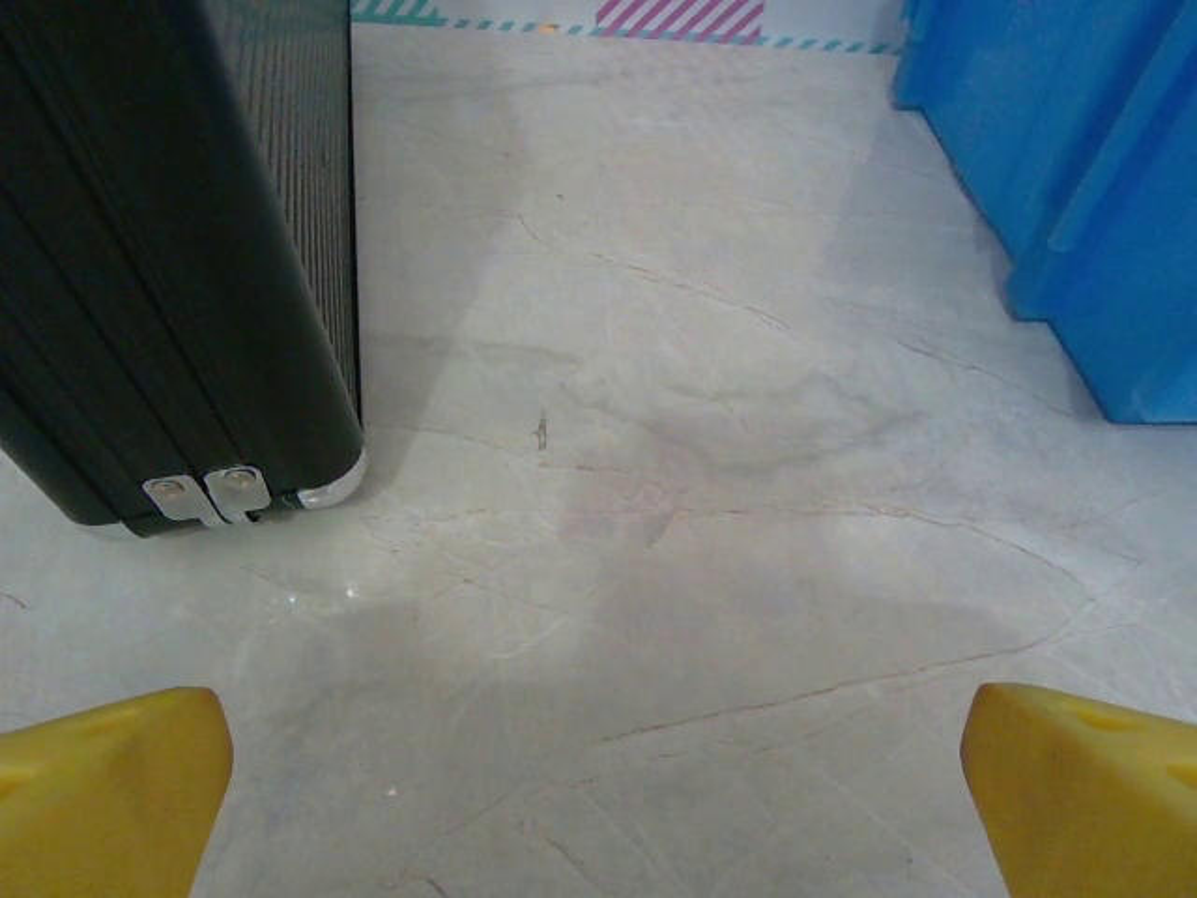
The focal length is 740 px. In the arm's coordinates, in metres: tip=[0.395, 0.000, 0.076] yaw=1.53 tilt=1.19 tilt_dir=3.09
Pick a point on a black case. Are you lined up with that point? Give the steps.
Black case: at (180, 285)
Where the gripper would land if it went straight down: (584, 847)
Error right in the image ~ -0.067 m
Error up in the image ~ 0.062 m
Image right, in the arm's axes = (cos(yaw), sin(yaw)) = (cos(1.53), sin(1.53)) = (0.041, 0.999)
Image up, in the arm's axes = (-sin(yaw), cos(yaw)) = (-0.999, 0.041)
Move = error right * image right + error up * image up = -0.067 * (0.041, 0.999) + 0.062 * (-0.999, 0.041) = (-0.065, -0.064) m
Target = tip + move = (0.395, 0.000) + (-0.065, -0.064) = (0.330, -0.064) m
Distance to move = sqrt((-0.065)**2 + (-0.064)**2) = 0.091 m
Lined up (within 0.02 m)? 0.091 >= 0.02, so no
